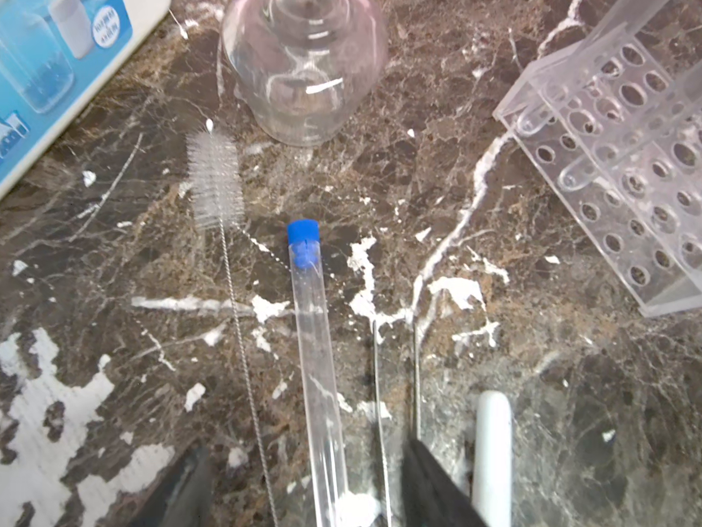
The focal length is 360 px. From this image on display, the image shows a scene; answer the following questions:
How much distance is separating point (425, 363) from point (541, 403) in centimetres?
5.7

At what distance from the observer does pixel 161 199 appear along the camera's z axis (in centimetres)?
17.7

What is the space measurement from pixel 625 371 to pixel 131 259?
249 millimetres

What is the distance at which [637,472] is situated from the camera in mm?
184

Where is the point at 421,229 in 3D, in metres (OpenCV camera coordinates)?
(0.036, -0.017, 0.200)

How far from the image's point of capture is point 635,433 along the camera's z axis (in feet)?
0.620

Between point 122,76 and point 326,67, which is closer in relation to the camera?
point 326,67

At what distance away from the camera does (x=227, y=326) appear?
0.544 ft

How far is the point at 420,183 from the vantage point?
0.684 ft

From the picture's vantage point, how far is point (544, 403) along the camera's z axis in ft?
0.606

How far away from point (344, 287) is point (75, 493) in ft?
0.460

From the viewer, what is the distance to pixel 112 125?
7.23 inches

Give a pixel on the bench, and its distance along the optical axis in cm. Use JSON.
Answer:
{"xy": [583, 435], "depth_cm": 18.4}

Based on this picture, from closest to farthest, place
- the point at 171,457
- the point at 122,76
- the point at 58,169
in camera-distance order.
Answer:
1. the point at 171,457
2. the point at 58,169
3. the point at 122,76

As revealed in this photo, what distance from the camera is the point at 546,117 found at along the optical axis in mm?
211

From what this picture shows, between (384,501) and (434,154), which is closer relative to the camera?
(384,501)

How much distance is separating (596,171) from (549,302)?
0.067 meters

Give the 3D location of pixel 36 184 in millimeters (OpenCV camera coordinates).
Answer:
(-163, -38, 166)

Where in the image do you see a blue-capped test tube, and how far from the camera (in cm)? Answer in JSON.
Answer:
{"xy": [312, 357], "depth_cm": 16.4}
